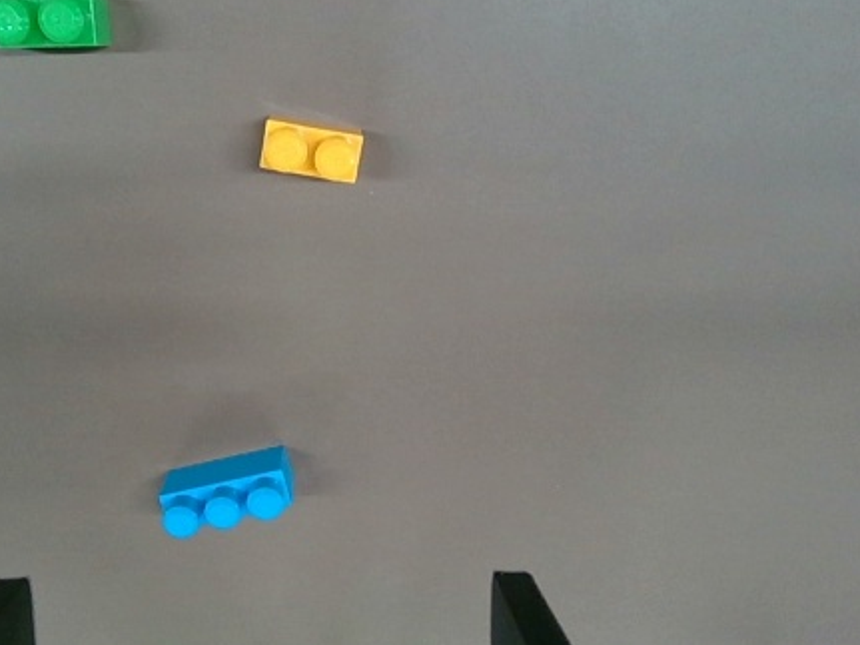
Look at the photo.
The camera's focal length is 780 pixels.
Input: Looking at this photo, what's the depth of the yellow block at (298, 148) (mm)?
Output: Approx. 486 mm
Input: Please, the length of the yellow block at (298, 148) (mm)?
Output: Approx. 61 mm
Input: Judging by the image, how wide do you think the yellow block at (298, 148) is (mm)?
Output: Approx. 31 mm
